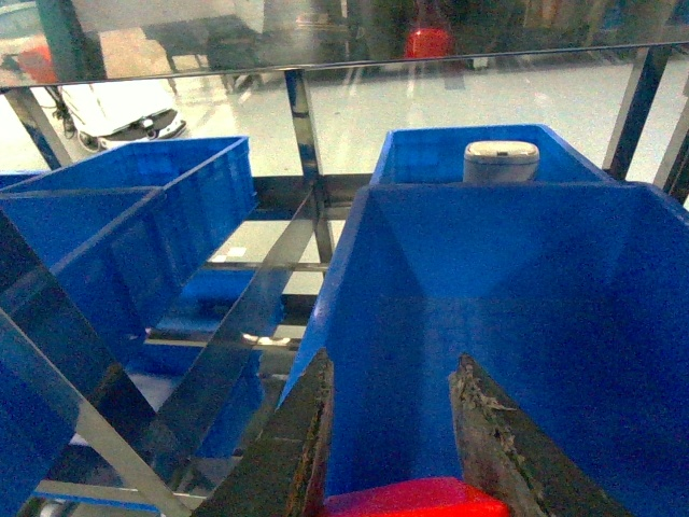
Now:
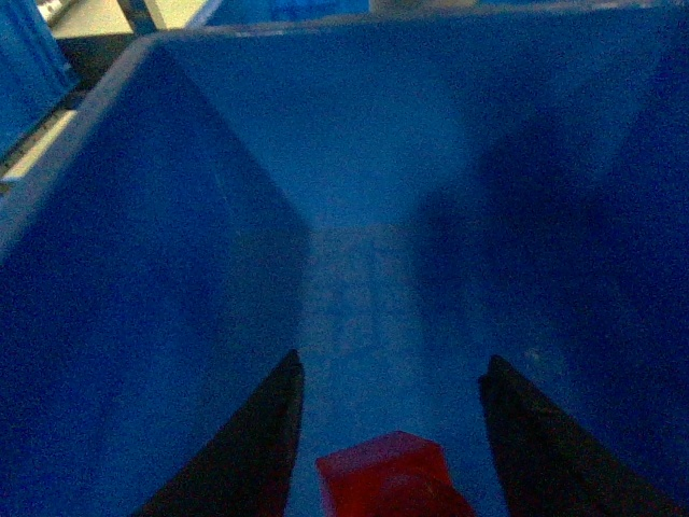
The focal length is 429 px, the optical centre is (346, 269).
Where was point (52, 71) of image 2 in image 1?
[248, 196]
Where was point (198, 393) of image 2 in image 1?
[370, 371]
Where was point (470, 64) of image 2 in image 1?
[528, 210]
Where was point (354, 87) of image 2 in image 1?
[465, 218]
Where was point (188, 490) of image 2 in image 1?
on the gripper
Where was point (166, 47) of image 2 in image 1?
[373, 193]
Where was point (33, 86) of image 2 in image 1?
[240, 204]
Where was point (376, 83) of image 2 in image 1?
[476, 217]
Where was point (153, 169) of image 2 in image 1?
[369, 250]
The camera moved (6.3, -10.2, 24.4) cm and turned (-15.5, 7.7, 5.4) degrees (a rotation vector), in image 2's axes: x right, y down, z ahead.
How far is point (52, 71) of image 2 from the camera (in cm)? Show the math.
Same point in image 1: (248, 196)
Lens distortion: small
Corrected for the turn = (248, 196) rotated by (15.5, -7.7, -5.4) degrees = (160, 75)
Shift in x = 160 - 52 = 108 px
Pixels from centre = 160 - 346 = -186 px
Depth = (focal length × move right - pixels from centre × move ahead) / shift = (429 × 6.3 - (-186) × 24.4) / 108 = (2702.7 - (-4538.4)) / 108 = 7241.1 / 108 = 67.0 cm
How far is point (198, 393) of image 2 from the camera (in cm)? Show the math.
Same point in image 1: (370, 371)
Lens distortion: small
Corrected for the turn = (370, 371) rotated by (15.5, -7.7, -5.4) degrees = (316, 253)
Shift in y = 253 - 393 = -140 px
Pixels from centre = 253 - 269 = -16 px
Depth = (focal length × move down - pixels from centre × move ahead) / shift = (429 × (-10.2) - (-16) × 24.4) / (-140) = (-4375.8 - (-390.4)) / (-140) = -3985.4 / (-140) = 28.5 cm
